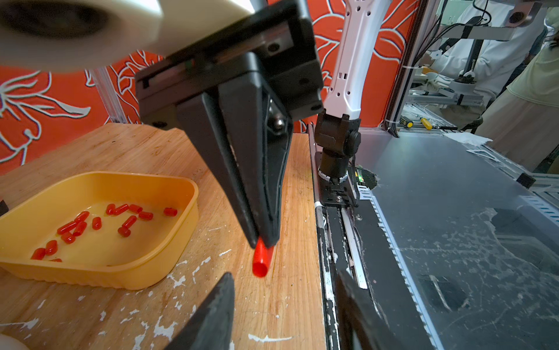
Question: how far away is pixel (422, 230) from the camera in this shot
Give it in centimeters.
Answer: 35.4 centimeters

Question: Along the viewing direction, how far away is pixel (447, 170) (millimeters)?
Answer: 512 millimeters

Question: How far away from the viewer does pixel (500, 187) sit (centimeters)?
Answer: 46.0 centimeters

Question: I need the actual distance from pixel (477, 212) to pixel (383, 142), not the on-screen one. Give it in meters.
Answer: 0.299 meters

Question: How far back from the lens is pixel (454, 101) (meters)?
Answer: 1.010 meters

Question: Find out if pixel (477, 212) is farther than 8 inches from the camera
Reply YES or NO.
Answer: YES

